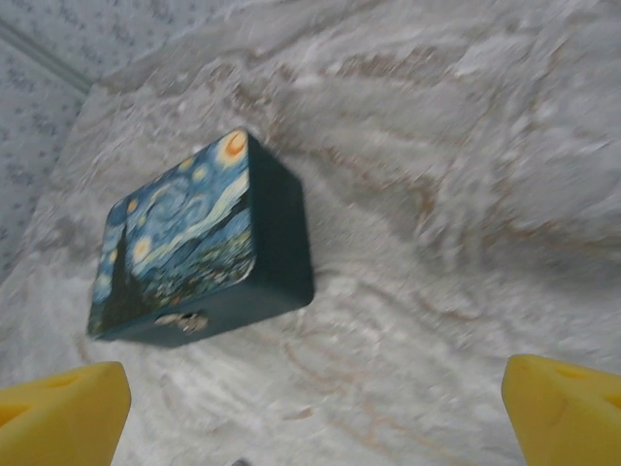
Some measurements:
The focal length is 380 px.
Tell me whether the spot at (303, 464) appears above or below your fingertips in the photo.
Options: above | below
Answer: below
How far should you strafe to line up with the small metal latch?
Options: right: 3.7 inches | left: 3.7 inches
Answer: left: 3.7 inches
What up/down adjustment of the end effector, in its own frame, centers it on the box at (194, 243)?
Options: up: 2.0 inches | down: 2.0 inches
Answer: down: 2.0 inches
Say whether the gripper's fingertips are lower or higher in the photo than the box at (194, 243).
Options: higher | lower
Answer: lower
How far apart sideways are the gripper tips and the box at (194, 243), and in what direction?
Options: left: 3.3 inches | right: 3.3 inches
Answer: left: 3.3 inches
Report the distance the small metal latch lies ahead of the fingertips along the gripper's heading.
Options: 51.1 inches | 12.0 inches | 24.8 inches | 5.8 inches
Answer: 5.8 inches
